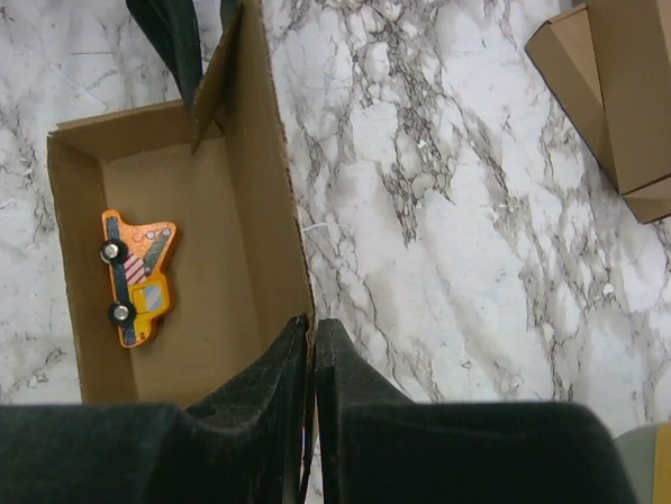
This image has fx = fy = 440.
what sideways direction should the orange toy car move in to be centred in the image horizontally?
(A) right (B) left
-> (A)
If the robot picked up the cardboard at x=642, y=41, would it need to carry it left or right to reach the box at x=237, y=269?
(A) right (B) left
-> (B)
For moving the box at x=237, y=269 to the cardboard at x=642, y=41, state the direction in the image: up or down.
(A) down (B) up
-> (B)
